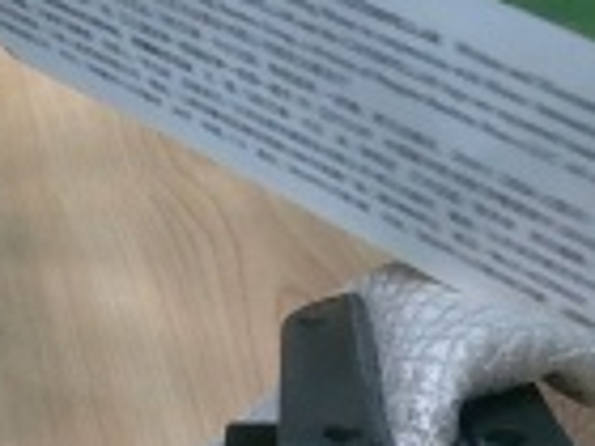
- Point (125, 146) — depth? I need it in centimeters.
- Estimated at 27.7 cm.
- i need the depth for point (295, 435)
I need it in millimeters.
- 77 mm, roughly.
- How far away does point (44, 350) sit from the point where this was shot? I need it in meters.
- It's 0.226 m away.
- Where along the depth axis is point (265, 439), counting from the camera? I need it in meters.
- Looks like 0.088 m.
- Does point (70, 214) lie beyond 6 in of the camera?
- Yep
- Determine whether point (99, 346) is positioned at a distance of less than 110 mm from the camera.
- Nope
